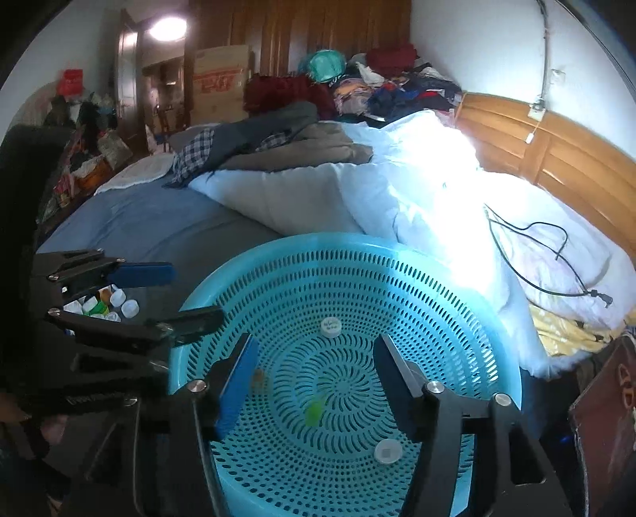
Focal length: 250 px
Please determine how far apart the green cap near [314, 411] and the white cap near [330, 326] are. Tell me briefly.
Around 12.4 centimetres, point to point.

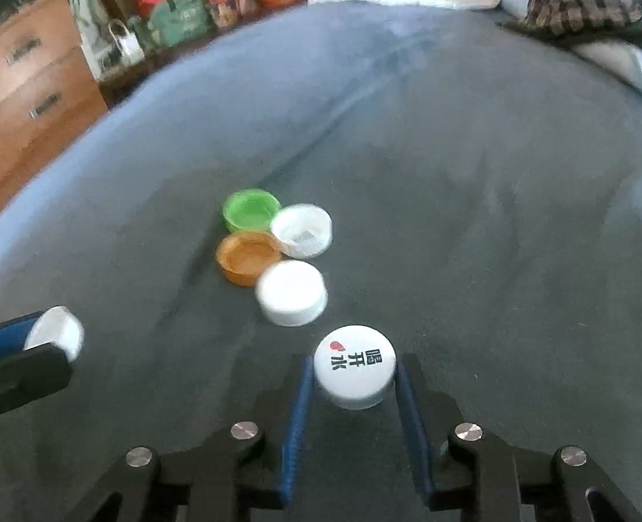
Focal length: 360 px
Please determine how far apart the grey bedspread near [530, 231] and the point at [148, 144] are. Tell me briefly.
Around 31.5 centimetres, point to point.

